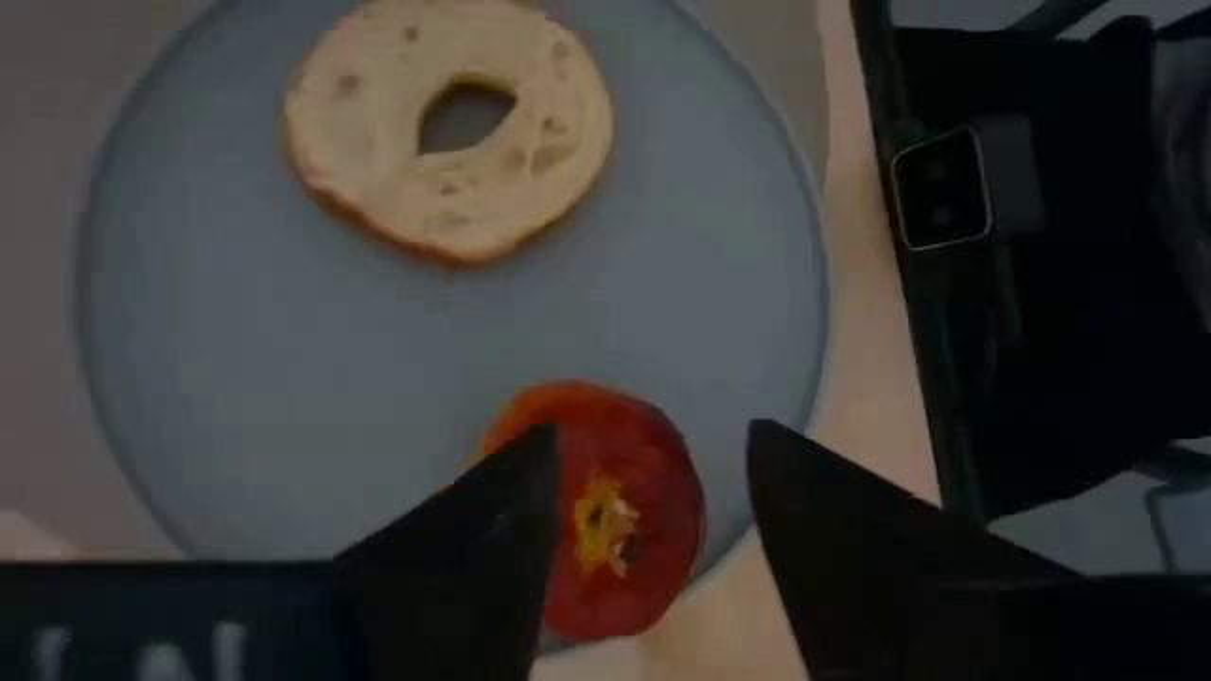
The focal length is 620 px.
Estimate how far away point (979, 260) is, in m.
0.251
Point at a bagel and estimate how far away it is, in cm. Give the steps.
Location: (464, 201)
Edges: (313, 50), (589, 188)
Apparent span = √((589 - 313)² + (188 - 50)²) = 309 px
True span ≈ 10.1 cm
Depth = focal length · true span / apparent span = 620 · 10.1 / 309 = 20.3 cm
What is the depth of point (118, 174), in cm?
19.9
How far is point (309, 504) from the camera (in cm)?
21.2
